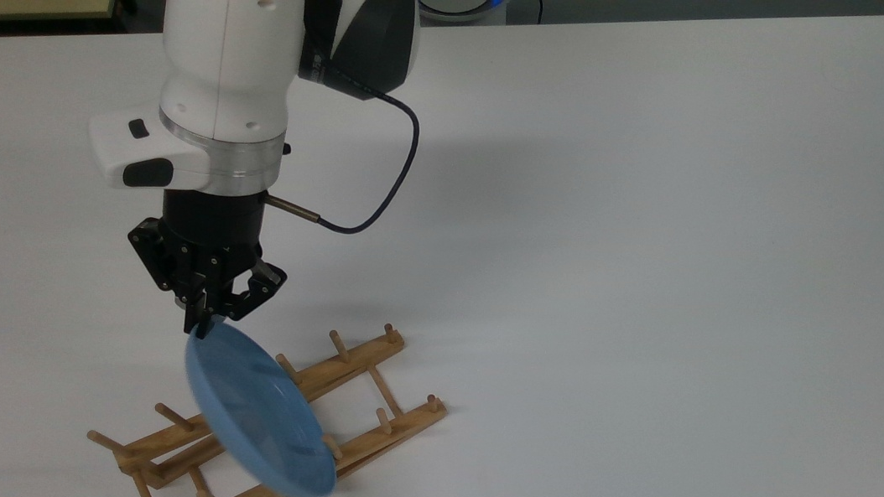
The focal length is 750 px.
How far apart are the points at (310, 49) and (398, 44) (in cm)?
6.6
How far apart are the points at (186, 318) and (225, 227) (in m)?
0.136
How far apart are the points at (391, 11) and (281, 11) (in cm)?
10.9
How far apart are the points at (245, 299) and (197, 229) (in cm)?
8.6
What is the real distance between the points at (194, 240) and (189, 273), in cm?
6.2
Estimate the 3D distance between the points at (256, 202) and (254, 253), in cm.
6.1
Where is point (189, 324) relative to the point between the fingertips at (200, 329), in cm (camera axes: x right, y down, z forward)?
-0.4, -0.5, -1.2
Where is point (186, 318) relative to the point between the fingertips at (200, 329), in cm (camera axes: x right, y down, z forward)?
-0.3, -1.0, -2.1
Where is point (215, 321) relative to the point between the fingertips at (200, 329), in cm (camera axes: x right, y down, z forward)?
2.2, -0.8, -2.0
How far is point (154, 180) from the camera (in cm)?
51.9
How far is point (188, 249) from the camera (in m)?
0.607
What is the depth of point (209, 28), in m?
0.466
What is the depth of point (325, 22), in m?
0.553
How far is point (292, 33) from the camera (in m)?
0.494
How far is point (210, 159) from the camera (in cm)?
52.4
